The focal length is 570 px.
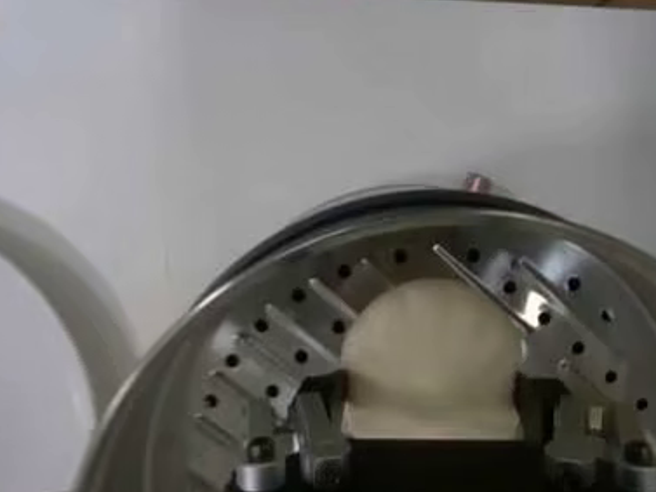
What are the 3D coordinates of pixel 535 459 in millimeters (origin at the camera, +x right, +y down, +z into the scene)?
(58, 60, 152)

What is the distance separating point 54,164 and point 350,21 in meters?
0.226

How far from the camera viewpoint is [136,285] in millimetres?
427

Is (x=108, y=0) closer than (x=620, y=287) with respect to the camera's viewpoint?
No

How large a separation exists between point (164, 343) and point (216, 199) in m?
0.222

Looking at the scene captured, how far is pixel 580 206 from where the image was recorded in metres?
0.407

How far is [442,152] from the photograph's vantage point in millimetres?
409

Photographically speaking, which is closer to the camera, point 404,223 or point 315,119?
point 404,223

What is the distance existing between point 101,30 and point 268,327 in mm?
252

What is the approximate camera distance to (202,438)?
11.30 inches

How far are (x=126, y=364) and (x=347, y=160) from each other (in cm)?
21.9

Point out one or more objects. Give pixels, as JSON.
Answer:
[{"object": "cream-white dough bun", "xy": [432, 360]}]

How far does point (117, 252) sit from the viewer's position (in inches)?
16.68

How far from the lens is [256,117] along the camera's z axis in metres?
0.409

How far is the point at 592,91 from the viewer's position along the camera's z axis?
0.400 m

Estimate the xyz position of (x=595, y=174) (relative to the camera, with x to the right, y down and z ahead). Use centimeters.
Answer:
(20.1, -5.4, 40.6)

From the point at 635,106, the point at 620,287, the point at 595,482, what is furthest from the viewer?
the point at 635,106

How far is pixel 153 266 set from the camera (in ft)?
1.393
